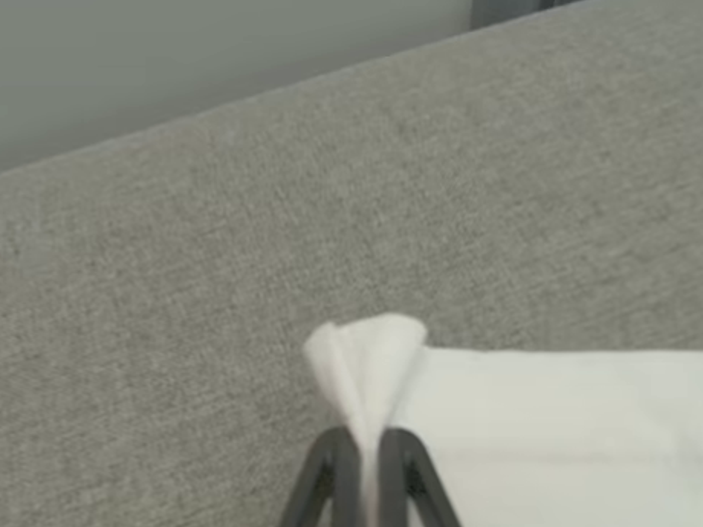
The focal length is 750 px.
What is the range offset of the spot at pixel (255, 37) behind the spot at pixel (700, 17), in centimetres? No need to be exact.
29 cm
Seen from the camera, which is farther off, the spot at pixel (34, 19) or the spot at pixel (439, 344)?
the spot at pixel (34, 19)
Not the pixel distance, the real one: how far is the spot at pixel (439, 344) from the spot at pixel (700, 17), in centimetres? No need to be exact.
12 cm
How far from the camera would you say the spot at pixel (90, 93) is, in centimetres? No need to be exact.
47 cm
